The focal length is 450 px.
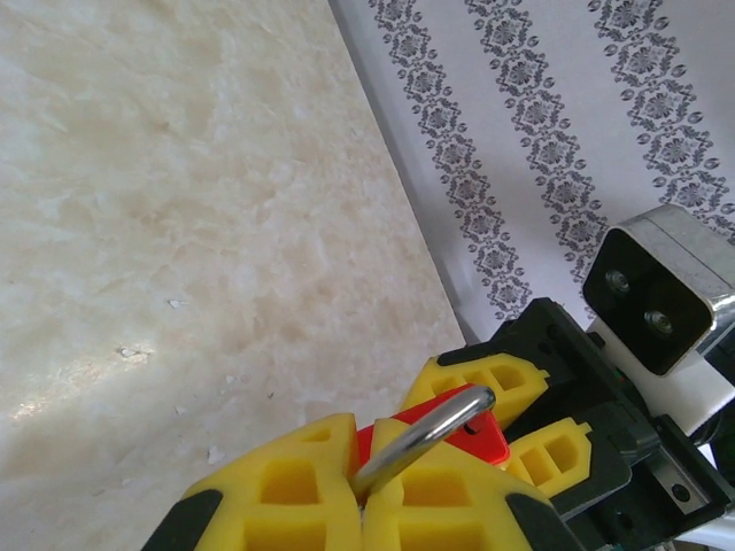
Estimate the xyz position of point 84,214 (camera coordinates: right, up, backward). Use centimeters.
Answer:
(-18.8, 4.4, -30.5)

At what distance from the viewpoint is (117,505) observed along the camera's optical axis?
270 millimetres

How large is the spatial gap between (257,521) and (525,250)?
68.8 cm

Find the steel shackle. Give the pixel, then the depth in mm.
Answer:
(422,440), 68 mm

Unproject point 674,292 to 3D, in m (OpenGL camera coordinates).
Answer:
(0.091, -0.004, -0.130)

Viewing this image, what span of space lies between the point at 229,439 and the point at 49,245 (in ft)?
0.599

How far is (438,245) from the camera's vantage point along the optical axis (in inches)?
29.82

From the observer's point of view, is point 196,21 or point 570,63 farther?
point 570,63

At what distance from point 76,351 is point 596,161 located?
63.2 cm

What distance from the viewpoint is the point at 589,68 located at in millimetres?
585

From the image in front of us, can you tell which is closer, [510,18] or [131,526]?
[131,526]

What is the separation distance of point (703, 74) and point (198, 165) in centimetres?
58.3

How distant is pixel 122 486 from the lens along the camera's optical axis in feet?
0.903

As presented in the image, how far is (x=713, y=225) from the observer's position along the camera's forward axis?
1.849ft

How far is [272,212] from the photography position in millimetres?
452

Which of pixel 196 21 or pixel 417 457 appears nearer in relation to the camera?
pixel 417 457

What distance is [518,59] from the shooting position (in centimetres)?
62.3

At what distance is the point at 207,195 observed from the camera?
39.3 cm
